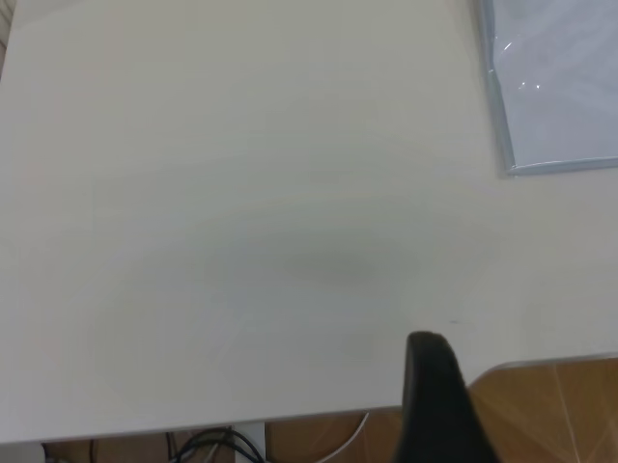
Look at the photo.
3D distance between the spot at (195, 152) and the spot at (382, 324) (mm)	240
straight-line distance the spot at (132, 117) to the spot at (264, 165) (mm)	143
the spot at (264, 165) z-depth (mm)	550
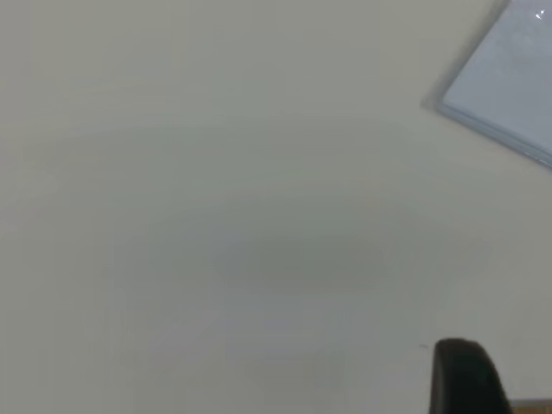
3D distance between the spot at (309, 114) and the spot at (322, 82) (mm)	30
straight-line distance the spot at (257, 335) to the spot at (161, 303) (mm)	67
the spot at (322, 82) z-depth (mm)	569
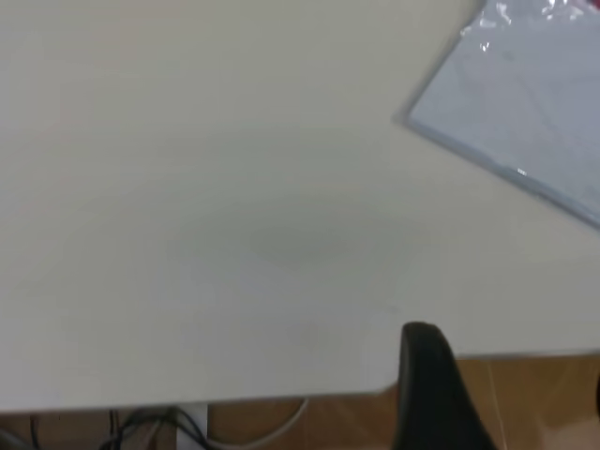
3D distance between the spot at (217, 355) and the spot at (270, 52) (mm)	308
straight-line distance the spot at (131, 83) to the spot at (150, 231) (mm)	159
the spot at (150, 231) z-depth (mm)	504
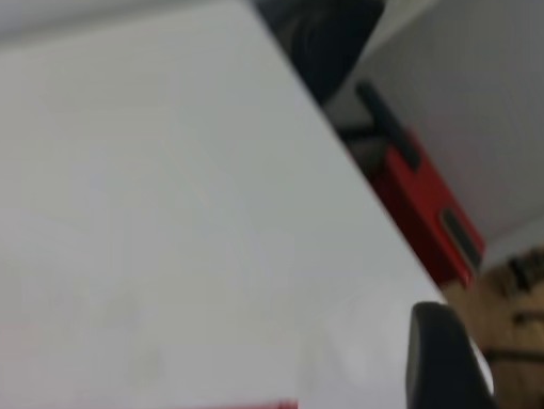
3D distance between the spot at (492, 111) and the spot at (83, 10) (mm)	1139
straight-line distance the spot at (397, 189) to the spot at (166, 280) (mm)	1090
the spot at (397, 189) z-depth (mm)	1549
